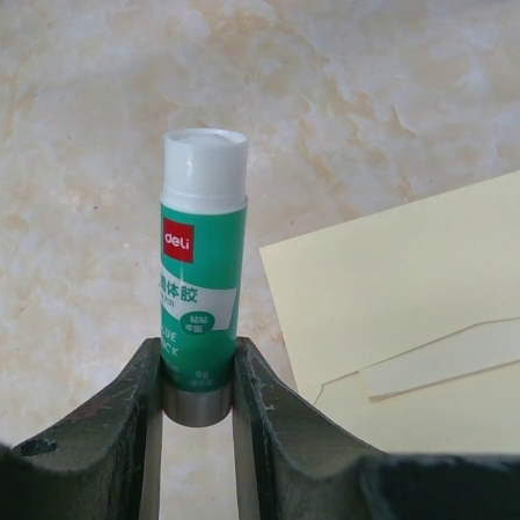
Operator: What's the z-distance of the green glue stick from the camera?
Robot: roughly 0.108 metres
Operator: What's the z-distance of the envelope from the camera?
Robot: roughly 0.293 metres
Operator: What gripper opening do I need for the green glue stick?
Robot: roughly 0.018 metres
